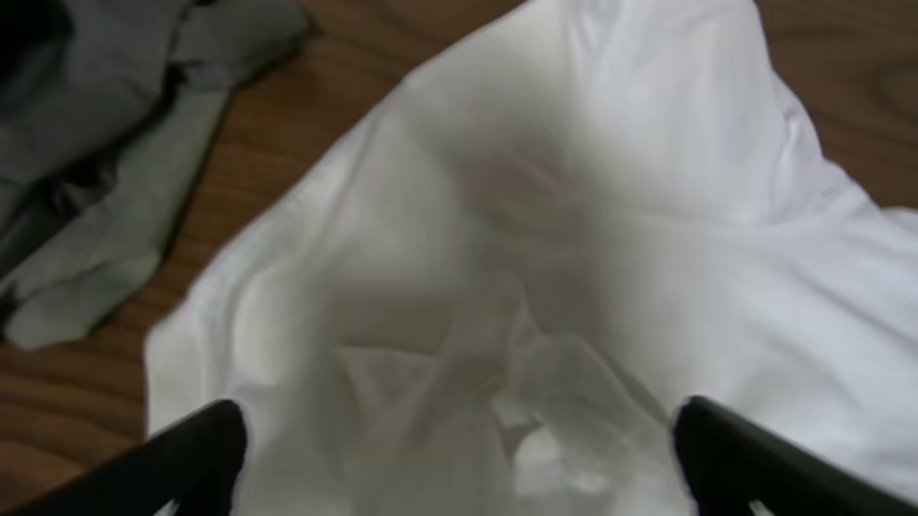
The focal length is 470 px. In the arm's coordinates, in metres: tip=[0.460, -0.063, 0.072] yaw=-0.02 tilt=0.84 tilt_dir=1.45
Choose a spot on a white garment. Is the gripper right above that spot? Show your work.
White garment: at (584, 162)
Going straight down, the gripper lands at: (435, 431)
Error right in the picture ~ 0.065 m
Error up in the picture ~ 0.117 m
Picture right, in the arm's axes = (cos(yaw), sin(yaw)) = (cos(-0.02), sin(-0.02)) = (1.000, -0.020)
Picture up, in the arm's axes = (-sin(yaw), cos(yaw)) = (0.020, 1.000)
Move = error right * picture right + error up * picture up = 0.065 * (1.000, -0.020) + 0.117 * (0.020, 1.000) = (0.067, 0.116) m
Goal = tip + move = (0.460, -0.063) + (0.067, 0.116) = (0.527, 0.053) m
Length of the move = sqrt(0.067**2 + 0.116**2) = 0.134 m
Lined up (within 0.02 m)? 0.134 >= 0.02, so no
